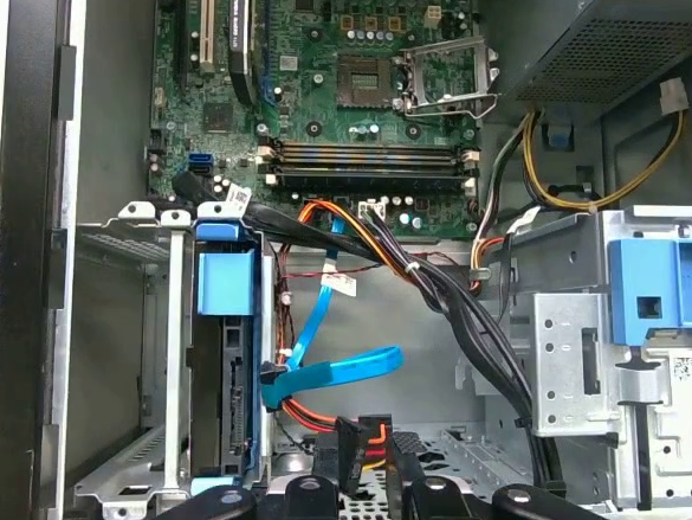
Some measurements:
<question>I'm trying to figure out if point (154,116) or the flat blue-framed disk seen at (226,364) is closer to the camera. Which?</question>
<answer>the flat blue-framed disk seen at (226,364)</answer>
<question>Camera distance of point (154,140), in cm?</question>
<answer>approximately 33.6 cm</answer>
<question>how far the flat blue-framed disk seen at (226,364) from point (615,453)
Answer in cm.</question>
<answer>approximately 17.2 cm</answer>
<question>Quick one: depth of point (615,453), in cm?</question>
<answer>approximately 20.1 cm</answer>
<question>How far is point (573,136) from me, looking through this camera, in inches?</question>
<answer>approximately 14.9 in</answer>
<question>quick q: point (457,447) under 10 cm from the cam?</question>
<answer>no</answer>
